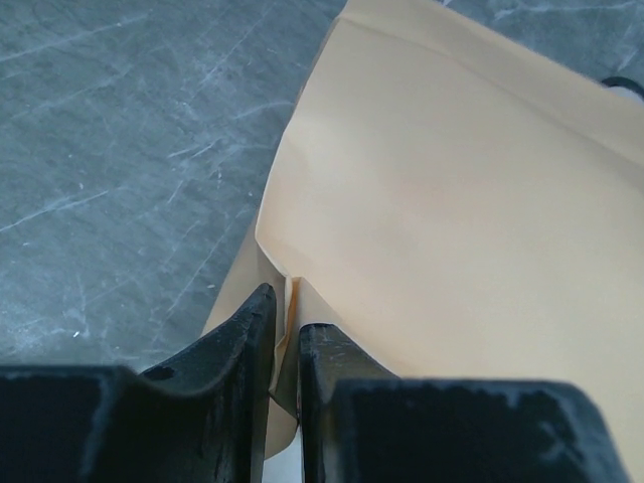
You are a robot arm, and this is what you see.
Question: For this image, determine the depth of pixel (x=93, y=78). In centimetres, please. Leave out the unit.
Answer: 30.0

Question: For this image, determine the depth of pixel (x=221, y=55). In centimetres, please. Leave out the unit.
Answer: 32.5

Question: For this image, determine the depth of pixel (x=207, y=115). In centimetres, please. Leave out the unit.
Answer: 32.3

